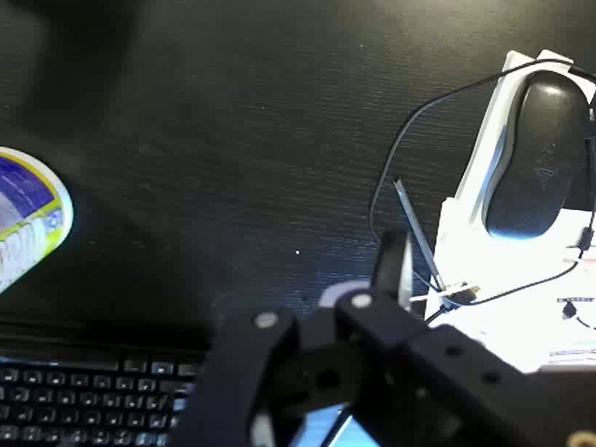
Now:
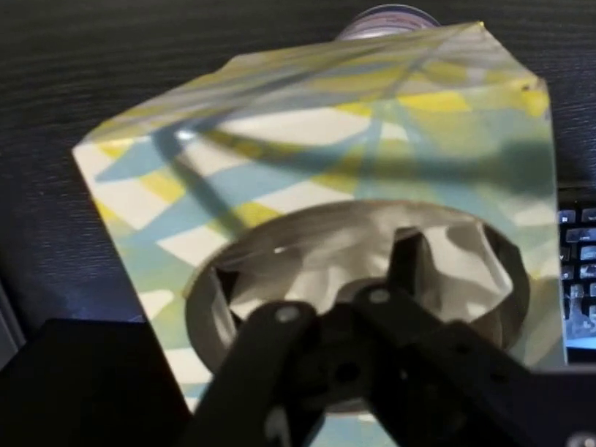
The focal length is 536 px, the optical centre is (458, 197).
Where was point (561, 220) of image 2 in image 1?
[154, 370]
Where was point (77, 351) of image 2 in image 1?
out of view
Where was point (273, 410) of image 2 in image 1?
on the gripper
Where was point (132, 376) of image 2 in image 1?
out of view
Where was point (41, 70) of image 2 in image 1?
out of view
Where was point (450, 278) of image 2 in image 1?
out of view
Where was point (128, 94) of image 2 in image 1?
out of view
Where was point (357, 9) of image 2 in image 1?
out of view
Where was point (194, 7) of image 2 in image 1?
out of view
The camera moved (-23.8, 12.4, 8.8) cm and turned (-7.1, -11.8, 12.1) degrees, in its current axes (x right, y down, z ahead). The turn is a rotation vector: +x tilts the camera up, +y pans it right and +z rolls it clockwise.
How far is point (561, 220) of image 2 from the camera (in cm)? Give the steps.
In image 1: (154, 370)
Lens distortion: small
With the camera's turn undone = (154, 370) rotated by (7.1, 11.8, -12.1) degrees = (324, 330)
Parallax in x = 324 - 561 = -237 px
Pixels from centre = 324 - 458 = -134 px
Depth = (focal length * move right - pixels from centre * move ahead) / parallax = (536 * (-23.8) - (-134) * 8.8) / (-237) = (-12756.8 - (-1179.2)) / (-237) = -11577.6 / (-237) = 48.9 cm
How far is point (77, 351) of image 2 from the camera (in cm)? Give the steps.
In image 1: out of view, so can't triangulate
Depth by eye ~ 39.5 cm
